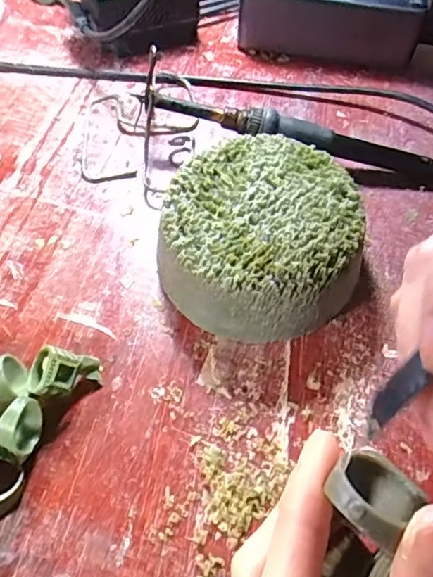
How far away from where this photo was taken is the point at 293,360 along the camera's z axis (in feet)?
0.862

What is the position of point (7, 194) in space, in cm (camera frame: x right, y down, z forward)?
(-12.7, -5.7, 31.4)

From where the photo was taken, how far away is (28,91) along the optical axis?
36.1 centimetres

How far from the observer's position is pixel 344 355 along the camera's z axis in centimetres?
26.5

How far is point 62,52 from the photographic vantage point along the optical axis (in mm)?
383

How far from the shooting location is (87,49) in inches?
15.12

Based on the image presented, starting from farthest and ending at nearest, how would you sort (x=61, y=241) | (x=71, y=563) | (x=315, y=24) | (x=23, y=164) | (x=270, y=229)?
(x=315, y=24)
(x=23, y=164)
(x=61, y=241)
(x=270, y=229)
(x=71, y=563)

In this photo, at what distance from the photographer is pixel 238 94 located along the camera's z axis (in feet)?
1.183

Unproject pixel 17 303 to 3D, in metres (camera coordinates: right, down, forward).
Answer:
(-0.105, 0.008, 0.277)

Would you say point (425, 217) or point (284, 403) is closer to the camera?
point (284, 403)

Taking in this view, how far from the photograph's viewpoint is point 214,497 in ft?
0.752

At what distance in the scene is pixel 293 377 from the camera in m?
0.259

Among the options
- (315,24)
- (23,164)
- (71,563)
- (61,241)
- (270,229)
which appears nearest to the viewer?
(71,563)

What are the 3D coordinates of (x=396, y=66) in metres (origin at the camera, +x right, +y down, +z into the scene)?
(0.139, -0.172, 0.390)

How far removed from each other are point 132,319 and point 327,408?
0.107m

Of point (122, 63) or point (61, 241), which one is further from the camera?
point (122, 63)

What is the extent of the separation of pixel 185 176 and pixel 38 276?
9.8cm

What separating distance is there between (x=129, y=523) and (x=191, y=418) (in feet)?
0.167

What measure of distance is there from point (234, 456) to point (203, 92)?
249mm

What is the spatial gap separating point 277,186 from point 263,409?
0.360 feet

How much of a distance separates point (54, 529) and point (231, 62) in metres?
0.321

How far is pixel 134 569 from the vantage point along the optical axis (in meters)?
0.217
